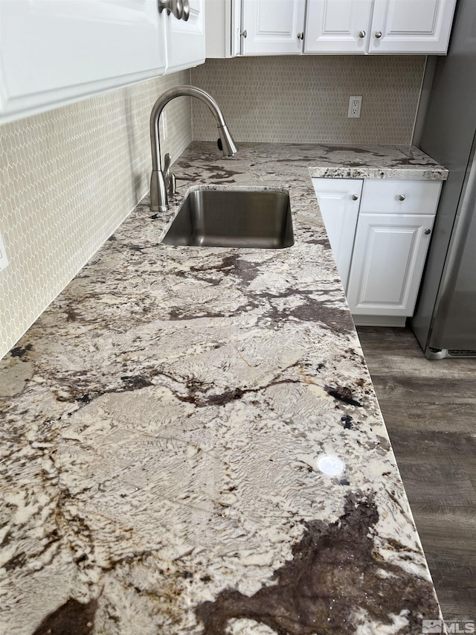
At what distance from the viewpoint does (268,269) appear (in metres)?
1.24

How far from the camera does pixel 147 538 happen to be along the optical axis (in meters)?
0.55

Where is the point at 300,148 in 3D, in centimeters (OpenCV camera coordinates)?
(34, -92, 268)

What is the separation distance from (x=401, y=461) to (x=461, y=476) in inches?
8.2

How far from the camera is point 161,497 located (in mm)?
598

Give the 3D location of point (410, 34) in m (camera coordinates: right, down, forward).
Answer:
(0.79, -1.29, 2.23)

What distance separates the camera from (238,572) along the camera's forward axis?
51cm

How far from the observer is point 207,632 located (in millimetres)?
464

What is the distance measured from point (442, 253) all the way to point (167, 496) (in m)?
2.06

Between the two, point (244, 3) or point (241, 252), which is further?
point (244, 3)

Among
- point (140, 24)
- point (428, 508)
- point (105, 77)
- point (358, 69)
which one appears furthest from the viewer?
point (358, 69)

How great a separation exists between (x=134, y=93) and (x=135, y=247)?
578mm

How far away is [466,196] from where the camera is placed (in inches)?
82.2

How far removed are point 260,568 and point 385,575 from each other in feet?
0.43

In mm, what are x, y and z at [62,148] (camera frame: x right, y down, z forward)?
(-375, -361, 1050)

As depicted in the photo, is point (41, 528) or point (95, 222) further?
point (95, 222)

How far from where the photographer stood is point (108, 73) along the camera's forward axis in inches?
21.6

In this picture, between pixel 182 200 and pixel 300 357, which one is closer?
pixel 300 357

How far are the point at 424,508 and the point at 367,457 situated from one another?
1168mm

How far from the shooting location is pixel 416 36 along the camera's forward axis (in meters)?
2.24

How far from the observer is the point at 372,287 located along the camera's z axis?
2570mm

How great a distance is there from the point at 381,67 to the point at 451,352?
1.53 m

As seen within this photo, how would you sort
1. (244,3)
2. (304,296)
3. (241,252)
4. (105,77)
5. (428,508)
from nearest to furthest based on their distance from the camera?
1. (105,77)
2. (304,296)
3. (241,252)
4. (428,508)
5. (244,3)
